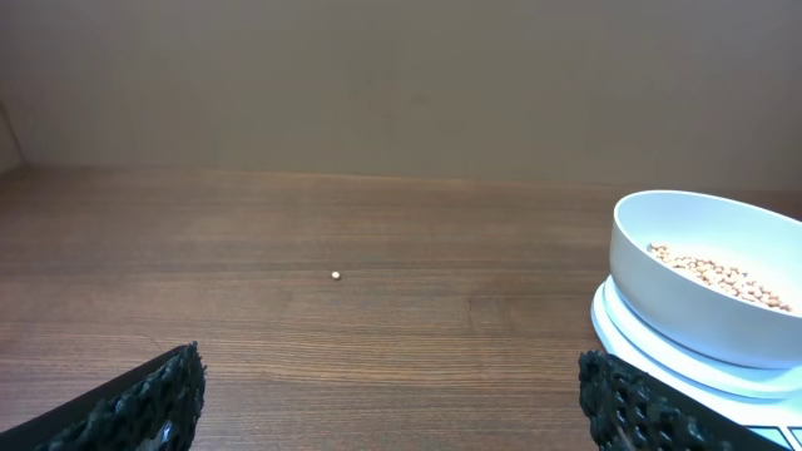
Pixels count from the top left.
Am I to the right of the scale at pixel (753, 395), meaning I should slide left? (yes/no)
no

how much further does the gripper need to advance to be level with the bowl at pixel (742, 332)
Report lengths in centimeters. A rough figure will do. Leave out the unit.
12

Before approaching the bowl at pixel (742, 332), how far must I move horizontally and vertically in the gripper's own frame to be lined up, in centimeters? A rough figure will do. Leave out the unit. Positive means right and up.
[21, -9]

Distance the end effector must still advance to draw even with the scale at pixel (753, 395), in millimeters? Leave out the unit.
119

